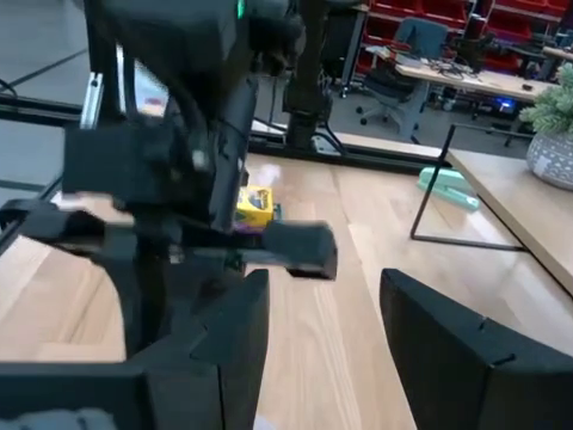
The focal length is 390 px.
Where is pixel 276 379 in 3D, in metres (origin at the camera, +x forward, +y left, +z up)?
(0.346, 0.009, -0.148)

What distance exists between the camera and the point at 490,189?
42.4 cm

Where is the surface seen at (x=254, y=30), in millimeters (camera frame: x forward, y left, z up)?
(235, 19, 113)

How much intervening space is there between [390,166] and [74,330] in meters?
0.619

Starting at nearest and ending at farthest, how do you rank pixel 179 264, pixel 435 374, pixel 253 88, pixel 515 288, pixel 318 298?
pixel 435 374
pixel 179 264
pixel 253 88
pixel 318 298
pixel 515 288

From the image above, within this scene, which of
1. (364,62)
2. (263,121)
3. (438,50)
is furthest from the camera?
(364,62)

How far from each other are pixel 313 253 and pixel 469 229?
1.784 feet

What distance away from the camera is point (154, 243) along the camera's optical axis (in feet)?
0.679

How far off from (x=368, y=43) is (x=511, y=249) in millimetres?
3563

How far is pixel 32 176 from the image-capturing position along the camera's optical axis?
6.600 ft

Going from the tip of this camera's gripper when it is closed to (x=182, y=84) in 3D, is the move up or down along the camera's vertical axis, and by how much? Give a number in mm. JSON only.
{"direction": "up", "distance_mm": 81}

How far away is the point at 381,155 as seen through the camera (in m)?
0.802

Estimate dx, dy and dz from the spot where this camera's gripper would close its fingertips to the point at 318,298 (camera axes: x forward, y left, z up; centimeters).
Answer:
(33.3, -2.6, -7.6)

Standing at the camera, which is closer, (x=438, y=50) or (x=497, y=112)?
(x=438, y=50)

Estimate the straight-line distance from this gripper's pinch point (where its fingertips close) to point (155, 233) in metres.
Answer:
0.123

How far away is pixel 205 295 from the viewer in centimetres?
19.9

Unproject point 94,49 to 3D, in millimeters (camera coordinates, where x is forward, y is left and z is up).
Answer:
(623, 311, 268)

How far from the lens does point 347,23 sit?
3.500m

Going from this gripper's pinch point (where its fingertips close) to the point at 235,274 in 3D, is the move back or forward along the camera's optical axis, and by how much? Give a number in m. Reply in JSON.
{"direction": "forward", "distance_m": 0.095}

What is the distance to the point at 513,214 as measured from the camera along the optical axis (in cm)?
38.3

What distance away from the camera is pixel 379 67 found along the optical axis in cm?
328.1

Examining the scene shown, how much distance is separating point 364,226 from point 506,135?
391.1cm

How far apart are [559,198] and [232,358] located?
1.633ft

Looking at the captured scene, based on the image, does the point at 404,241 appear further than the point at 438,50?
No

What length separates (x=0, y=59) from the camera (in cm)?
291.2

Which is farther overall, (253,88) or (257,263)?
(253,88)

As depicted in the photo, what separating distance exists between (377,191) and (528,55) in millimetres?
3815
